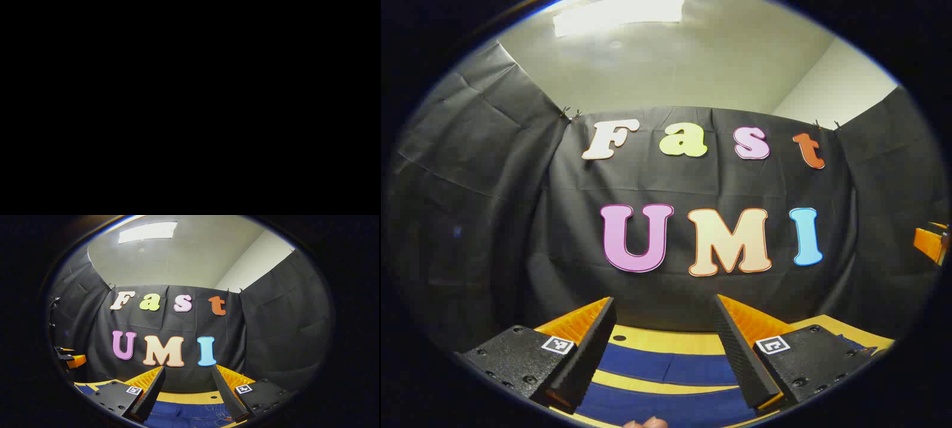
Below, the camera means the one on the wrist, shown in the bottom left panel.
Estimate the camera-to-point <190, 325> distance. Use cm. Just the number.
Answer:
85.2
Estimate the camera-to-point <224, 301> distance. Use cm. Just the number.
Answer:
104.4
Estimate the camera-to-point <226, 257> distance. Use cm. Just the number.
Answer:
149.8
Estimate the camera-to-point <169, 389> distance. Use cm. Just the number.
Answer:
60.9
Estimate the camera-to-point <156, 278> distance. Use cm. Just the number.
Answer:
214.6
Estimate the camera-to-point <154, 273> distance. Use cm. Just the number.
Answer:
195.5
